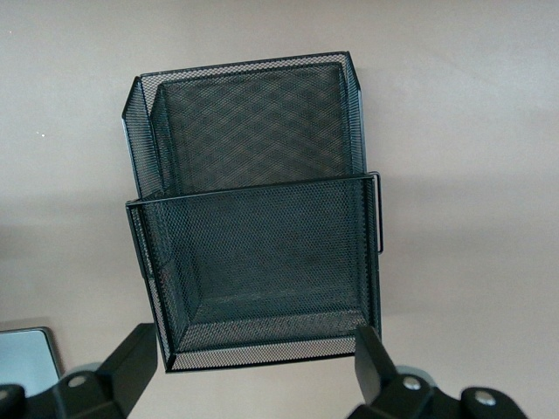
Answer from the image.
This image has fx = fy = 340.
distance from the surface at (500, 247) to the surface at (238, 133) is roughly 16.7 inches
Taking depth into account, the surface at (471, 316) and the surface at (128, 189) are 22.0 inches apart.
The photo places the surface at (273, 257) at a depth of 19.9 inches.
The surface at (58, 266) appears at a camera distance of 20.2 inches.
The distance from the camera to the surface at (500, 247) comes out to 19.8 inches.
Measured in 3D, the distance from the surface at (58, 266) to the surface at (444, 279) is 23.3 inches.
